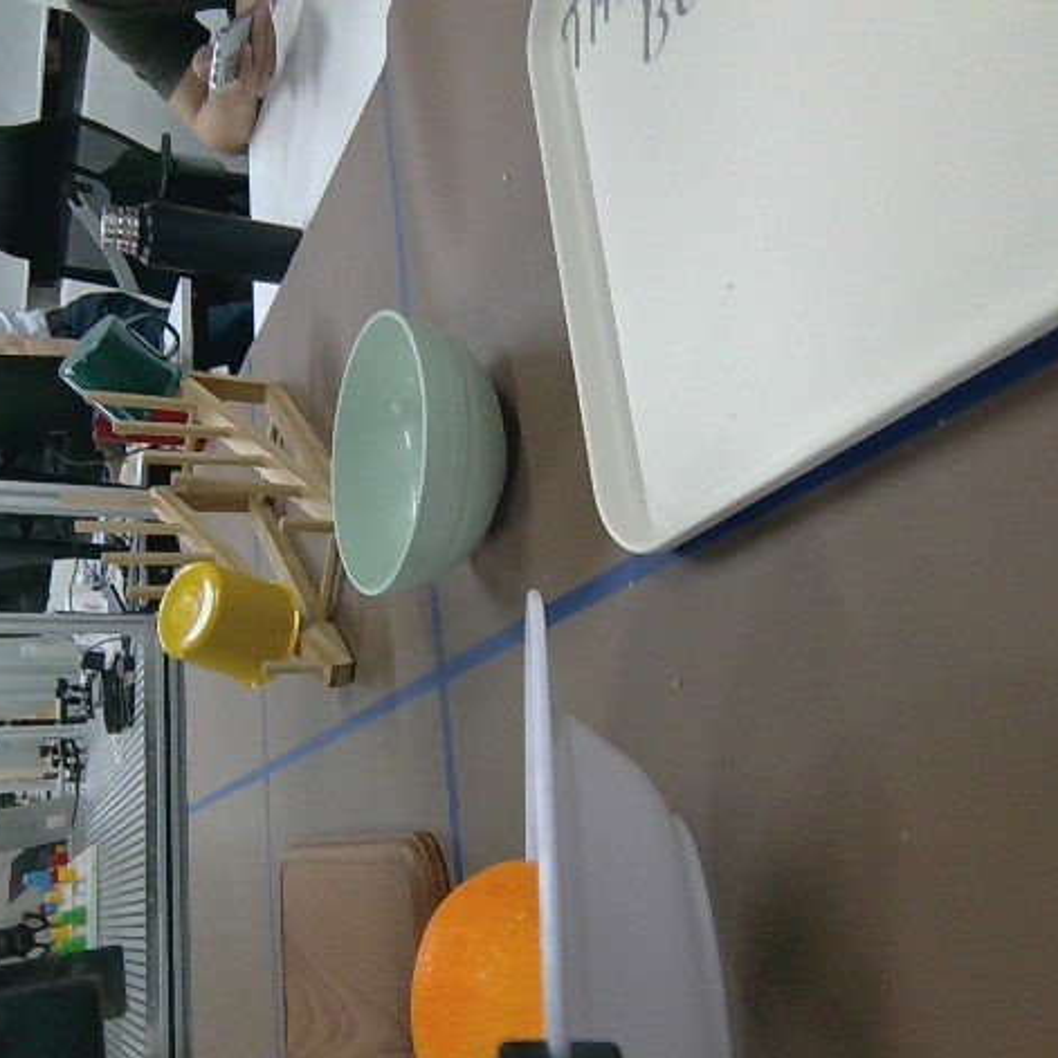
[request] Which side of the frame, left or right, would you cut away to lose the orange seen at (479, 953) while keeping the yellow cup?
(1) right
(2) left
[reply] (1) right
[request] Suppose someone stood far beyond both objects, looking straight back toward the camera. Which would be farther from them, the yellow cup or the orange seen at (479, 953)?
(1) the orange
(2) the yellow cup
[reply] (1) the orange
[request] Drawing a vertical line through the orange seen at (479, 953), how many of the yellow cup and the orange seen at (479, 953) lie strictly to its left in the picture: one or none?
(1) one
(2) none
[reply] (1) one
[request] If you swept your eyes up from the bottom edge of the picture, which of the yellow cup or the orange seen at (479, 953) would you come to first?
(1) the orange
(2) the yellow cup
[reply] (1) the orange
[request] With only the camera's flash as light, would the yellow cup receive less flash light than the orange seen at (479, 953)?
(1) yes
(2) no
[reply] (1) yes
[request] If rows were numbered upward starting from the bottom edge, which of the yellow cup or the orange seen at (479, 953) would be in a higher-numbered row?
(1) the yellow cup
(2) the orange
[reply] (1) the yellow cup
